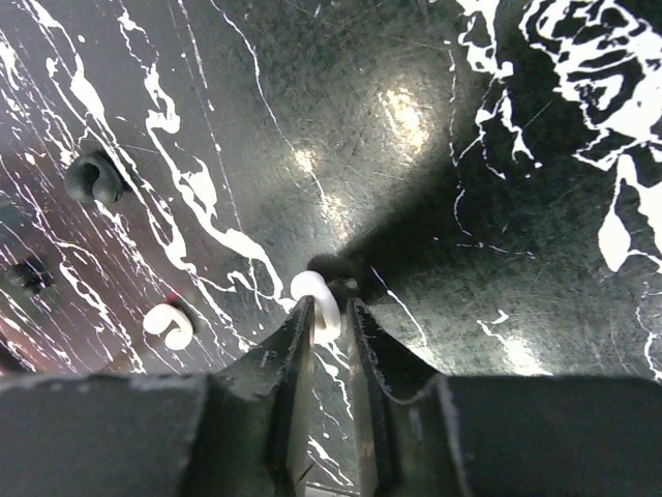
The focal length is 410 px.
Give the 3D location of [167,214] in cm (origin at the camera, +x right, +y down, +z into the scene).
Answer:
(-7.6, -1.7, 18.2)

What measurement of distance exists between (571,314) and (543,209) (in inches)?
1.35

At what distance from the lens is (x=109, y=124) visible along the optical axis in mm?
168

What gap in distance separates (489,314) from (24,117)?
228 millimetres

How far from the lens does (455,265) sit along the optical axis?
0.125 metres

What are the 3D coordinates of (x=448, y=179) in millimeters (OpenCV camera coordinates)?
(31, -20, 111)

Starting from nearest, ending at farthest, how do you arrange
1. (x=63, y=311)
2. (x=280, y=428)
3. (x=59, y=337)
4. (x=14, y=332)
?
1. (x=280, y=428)
2. (x=63, y=311)
3. (x=59, y=337)
4. (x=14, y=332)

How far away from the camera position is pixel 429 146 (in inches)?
4.28

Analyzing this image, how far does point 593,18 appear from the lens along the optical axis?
0.260 ft

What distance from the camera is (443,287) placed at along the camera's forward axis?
132 mm

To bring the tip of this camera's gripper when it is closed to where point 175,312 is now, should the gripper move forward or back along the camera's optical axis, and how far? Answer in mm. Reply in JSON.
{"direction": "forward", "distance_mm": 71}

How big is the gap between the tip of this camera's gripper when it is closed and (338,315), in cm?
0.6

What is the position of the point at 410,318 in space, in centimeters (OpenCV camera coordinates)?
(2.7, 2.4, 14.6)

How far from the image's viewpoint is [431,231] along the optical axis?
12.3cm

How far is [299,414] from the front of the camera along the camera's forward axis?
8.4 centimetres

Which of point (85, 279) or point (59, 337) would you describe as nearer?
point (85, 279)

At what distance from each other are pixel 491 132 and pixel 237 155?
0.280 ft

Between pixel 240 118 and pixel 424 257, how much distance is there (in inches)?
2.97

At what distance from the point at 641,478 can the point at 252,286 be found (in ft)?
0.532

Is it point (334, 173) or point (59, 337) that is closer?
point (334, 173)

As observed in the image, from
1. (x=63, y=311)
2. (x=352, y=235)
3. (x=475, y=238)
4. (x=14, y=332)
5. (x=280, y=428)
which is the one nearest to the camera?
(x=280, y=428)

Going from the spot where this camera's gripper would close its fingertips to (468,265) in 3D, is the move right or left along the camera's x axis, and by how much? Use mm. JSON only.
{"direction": "right", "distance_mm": 42}

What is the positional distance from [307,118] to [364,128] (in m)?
0.019

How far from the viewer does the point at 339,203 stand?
5.25 inches

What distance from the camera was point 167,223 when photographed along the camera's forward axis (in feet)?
0.609

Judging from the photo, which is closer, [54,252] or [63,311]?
[54,252]

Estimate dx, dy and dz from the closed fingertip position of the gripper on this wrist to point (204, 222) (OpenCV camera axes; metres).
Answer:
(-0.054, -0.032, 0.023)
